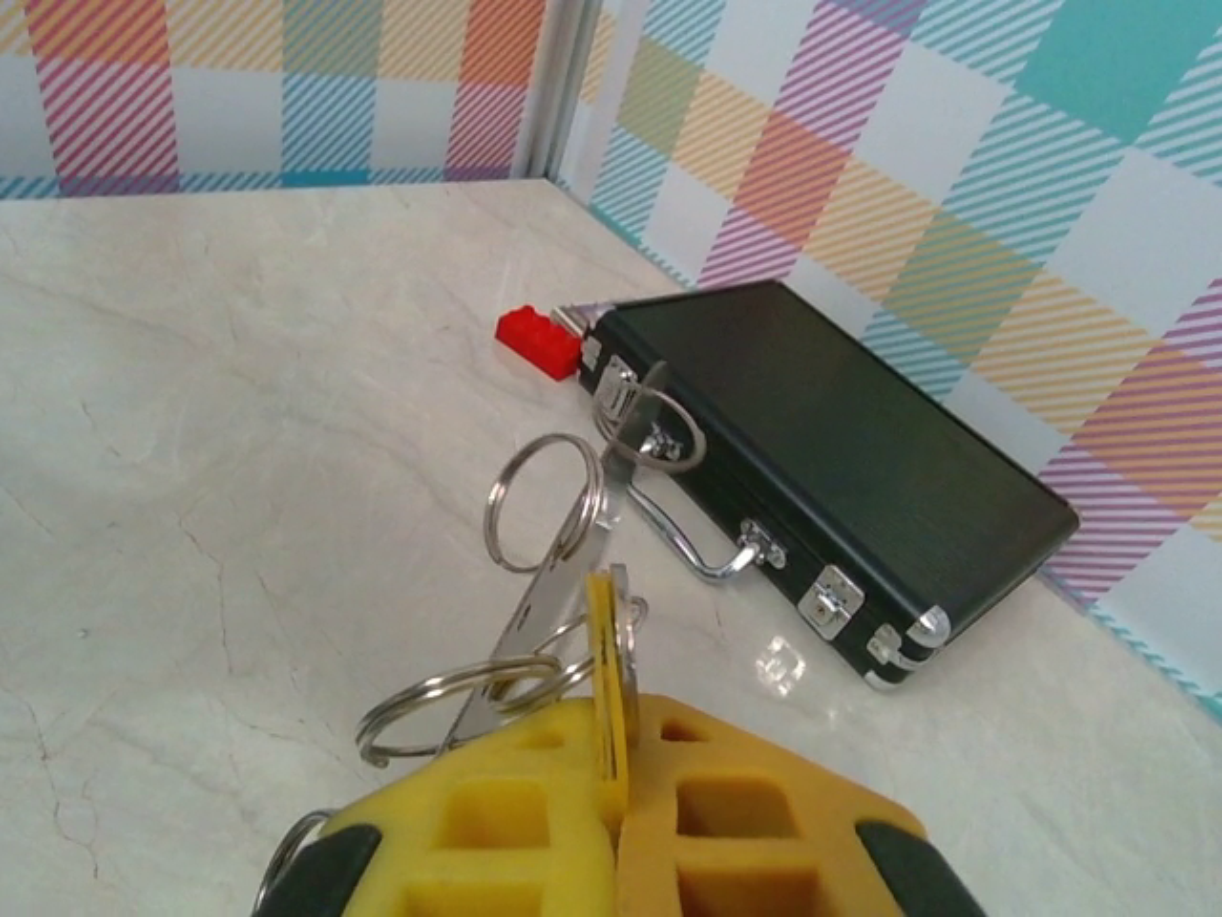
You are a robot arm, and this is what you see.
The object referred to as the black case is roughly 289 millimetres long.
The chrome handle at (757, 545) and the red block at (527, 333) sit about 230 millimetres from each other.
